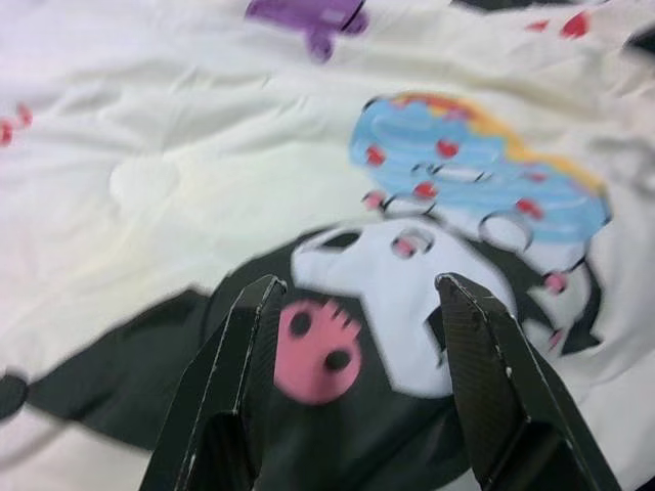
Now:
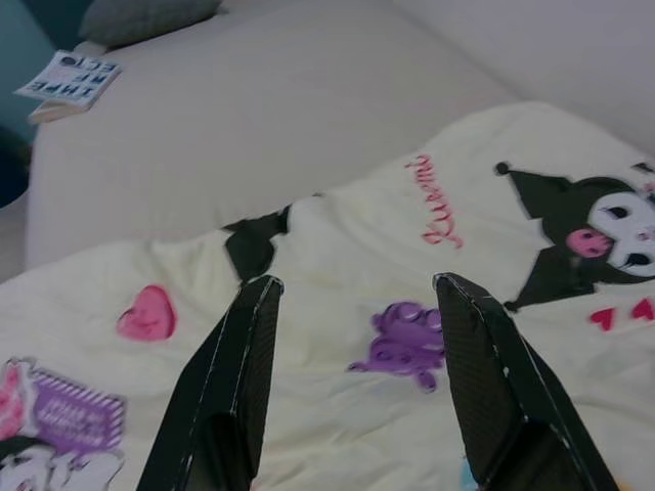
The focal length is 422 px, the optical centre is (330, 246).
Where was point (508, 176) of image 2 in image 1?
out of view
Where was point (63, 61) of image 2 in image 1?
out of view
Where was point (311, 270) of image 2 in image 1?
out of view
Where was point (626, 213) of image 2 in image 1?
out of view
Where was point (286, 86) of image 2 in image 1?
out of view
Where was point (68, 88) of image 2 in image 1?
out of view
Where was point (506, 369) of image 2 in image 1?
on the gripper
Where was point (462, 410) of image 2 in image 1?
on the gripper
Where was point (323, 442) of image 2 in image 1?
[159, 83]
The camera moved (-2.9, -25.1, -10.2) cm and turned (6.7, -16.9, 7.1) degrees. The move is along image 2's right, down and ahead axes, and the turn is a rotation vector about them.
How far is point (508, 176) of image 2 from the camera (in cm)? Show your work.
In image 1: out of view, so can't triangulate
Estimated depth ≈ 56.0 cm
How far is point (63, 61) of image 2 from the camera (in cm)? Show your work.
In image 1: out of view, so can't triangulate
Estimated depth ≈ 100.0 cm
